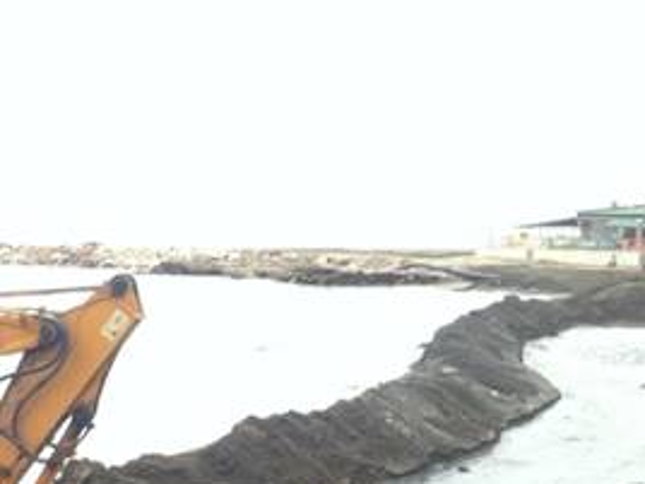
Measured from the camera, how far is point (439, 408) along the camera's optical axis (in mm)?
27387

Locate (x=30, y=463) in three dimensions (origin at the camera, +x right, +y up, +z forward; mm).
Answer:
(-2194, -1659, 10220)

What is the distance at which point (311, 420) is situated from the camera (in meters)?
22.1

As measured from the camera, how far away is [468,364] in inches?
1328

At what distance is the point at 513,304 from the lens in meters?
53.1

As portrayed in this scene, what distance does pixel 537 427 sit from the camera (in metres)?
29.2

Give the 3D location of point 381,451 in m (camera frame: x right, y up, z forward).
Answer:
(0.98, -3.47, 22.81)

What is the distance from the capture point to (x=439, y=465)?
23782mm

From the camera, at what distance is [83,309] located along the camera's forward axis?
33.8ft

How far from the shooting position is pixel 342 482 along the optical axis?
20744 millimetres

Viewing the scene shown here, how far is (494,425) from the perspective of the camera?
2825 centimetres

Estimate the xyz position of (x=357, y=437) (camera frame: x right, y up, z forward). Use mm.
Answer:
(579, -3229, 22798)
